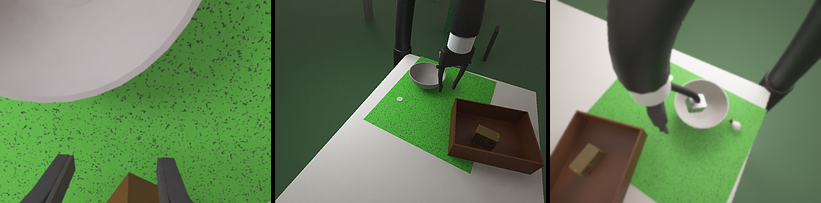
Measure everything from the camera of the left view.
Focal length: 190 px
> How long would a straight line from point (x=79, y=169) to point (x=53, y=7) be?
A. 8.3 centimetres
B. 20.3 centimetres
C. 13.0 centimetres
C. 13.0 centimetres
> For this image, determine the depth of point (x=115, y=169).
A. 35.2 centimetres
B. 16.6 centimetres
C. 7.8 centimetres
B. 16.6 centimetres
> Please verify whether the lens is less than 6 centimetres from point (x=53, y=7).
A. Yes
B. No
B. No
